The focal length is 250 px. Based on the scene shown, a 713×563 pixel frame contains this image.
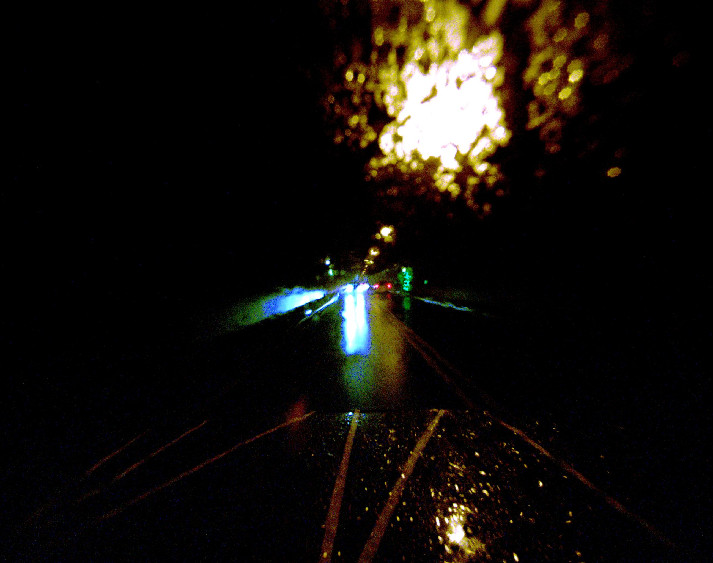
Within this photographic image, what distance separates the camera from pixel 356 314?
1316 centimetres

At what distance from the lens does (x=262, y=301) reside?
31.8ft

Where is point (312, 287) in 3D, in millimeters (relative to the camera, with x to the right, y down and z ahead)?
(-3759, 269, 20582)

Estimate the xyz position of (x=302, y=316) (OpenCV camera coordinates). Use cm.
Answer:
(-260, 151, 1177)

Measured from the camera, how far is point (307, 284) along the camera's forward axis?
18191 millimetres

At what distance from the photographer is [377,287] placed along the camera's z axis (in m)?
32.5

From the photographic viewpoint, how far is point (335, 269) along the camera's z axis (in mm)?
39673

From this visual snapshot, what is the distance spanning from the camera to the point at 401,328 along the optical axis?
9067mm

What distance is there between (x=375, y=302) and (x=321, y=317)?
873cm

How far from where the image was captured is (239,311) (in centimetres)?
781

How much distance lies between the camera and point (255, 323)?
870cm

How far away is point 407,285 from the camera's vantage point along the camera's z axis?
3435 cm

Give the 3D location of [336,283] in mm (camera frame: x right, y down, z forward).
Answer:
(-3667, -203, 42638)

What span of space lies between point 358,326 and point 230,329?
445 cm
